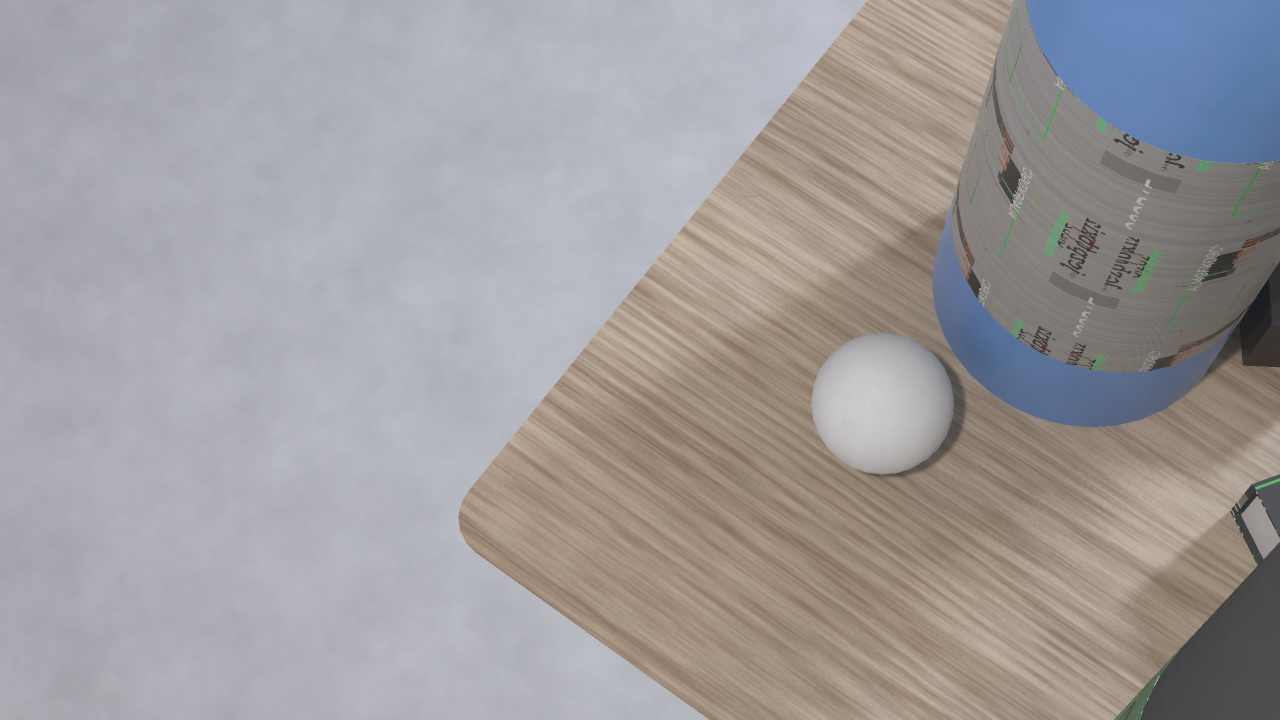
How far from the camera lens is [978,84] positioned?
2.039 ft

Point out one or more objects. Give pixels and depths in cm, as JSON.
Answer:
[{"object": "ball", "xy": [882, 403], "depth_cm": 53.6}]

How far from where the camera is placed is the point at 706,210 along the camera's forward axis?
1.979ft

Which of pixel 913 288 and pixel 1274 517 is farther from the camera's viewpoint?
pixel 913 288

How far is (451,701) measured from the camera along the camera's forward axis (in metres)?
1.433

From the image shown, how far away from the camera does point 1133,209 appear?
459mm

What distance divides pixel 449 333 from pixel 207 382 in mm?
191

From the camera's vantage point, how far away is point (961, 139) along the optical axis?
2.013 ft

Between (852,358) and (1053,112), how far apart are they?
113mm

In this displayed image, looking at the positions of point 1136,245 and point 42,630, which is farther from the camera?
point 42,630

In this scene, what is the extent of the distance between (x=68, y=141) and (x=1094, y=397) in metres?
1.236

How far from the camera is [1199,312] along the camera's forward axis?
1.662 ft

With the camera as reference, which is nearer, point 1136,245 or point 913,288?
point 1136,245

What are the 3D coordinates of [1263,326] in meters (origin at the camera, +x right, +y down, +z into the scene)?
(0.178, -0.010, 0.563)

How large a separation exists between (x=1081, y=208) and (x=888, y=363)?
87 mm

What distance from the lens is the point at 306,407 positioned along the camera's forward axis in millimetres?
1526

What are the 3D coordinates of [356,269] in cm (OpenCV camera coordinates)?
(-22.6, -7.2, 157.4)

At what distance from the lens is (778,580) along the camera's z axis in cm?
55.6
